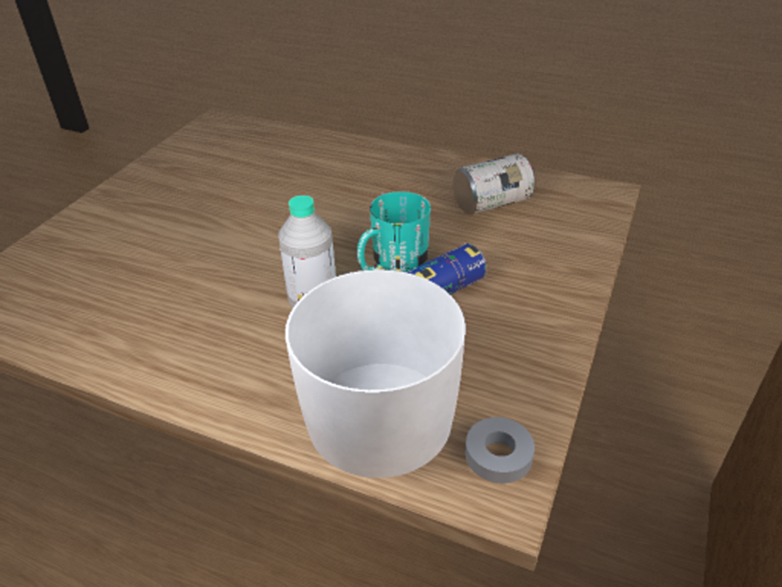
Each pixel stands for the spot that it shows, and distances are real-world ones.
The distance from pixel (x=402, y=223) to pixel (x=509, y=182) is 25.0 cm.
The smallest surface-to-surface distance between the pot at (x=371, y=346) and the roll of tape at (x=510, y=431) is 2.0 cm.
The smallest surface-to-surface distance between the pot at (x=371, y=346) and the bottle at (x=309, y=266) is 11.0 cm.
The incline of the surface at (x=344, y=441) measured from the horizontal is 86°.
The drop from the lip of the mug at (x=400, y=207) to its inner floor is 9.8 cm.
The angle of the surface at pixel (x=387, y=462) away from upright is 5°.
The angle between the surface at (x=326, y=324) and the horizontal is 88°.
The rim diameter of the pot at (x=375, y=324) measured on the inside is 17.1 cm.
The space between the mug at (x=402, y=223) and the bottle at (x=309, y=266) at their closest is 3.1 cm.
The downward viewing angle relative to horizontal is 40°.
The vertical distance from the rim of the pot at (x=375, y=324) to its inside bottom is 13.5 cm.
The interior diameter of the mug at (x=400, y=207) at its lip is 7.7 cm.
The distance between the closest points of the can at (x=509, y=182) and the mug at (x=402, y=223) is 12.3 cm.
